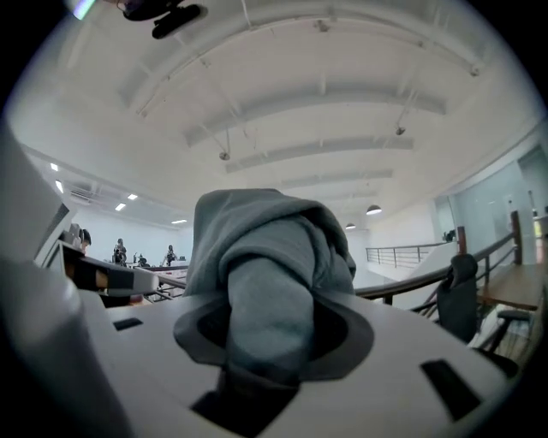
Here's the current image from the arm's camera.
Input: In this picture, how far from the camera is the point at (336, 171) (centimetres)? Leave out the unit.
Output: 397.5
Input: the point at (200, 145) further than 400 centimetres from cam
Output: No
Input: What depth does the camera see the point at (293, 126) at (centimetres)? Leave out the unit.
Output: 238.3
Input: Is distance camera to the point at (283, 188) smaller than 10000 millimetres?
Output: Yes
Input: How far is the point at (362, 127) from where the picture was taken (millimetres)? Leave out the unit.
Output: 2227
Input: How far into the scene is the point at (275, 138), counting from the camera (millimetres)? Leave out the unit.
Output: 2720
